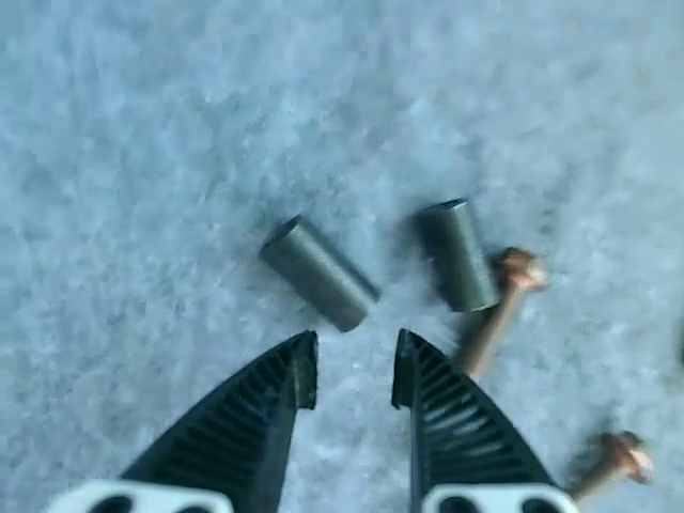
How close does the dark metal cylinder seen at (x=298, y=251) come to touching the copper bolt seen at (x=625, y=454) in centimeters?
roughly 10.7 cm

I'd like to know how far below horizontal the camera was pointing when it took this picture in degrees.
roughly 73°

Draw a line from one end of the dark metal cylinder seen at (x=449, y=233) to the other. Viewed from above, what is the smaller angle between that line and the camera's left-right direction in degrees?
roughly 68°

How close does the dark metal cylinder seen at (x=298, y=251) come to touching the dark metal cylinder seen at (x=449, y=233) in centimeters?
roughly 2.2 cm

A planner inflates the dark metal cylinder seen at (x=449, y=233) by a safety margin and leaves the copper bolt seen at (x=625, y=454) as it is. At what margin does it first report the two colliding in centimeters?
roughly 7.8 cm

